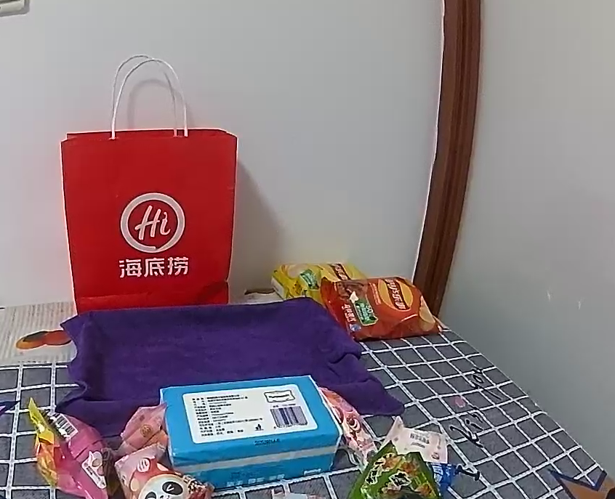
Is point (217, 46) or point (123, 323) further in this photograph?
point (217, 46)

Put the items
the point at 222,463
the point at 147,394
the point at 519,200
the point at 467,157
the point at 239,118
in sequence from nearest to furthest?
the point at 222,463
the point at 147,394
the point at 239,118
the point at 519,200
the point at 467,157

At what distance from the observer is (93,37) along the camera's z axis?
0.562 meters

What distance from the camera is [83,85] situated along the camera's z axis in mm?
577

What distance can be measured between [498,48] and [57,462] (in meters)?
0.960

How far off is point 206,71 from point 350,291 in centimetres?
40.7

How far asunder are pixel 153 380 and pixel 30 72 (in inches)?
19.07

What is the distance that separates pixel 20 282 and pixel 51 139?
0.240 m

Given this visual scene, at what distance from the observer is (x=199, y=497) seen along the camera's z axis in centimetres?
30.5

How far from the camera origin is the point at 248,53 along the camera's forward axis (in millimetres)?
679

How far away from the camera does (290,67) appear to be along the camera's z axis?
71.7cm

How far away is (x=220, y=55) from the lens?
66.0cm

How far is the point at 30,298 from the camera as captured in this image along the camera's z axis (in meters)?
0.625

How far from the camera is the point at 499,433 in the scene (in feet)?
1.638

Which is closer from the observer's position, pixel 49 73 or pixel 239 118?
pixel 49 73

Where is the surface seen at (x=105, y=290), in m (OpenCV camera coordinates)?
(-0.279, 0.050, 0.576)

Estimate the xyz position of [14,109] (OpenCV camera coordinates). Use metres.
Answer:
(-0.402, -0.237, 0.537)

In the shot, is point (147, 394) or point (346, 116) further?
point (346, 116)

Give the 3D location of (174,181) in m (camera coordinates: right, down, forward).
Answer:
(-0.167, -0.093, 0.563)

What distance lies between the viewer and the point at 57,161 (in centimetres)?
59.1

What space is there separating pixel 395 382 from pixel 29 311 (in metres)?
0.562

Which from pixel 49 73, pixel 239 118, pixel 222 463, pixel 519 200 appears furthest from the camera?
pixel 519 200

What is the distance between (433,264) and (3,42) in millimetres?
890
